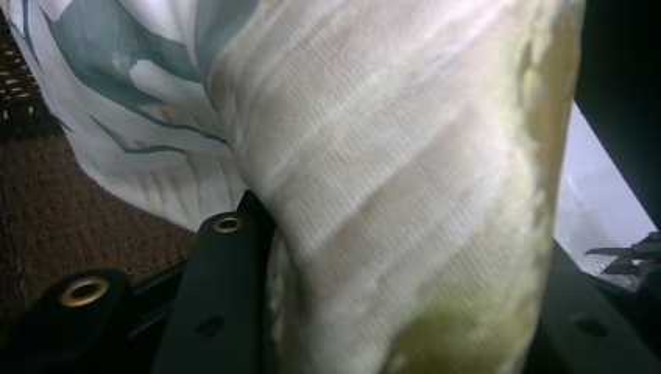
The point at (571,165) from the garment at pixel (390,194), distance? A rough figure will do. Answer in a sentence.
They're about 60 cm apart.

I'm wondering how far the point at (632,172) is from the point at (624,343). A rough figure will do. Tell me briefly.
Roughly 70 cm in a straight line.

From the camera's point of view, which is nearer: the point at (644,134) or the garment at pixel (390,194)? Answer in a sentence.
The garment at pixel (390,194) sits closer.

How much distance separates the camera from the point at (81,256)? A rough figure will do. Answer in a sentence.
The camera is 30 cm from the point at (81,256).

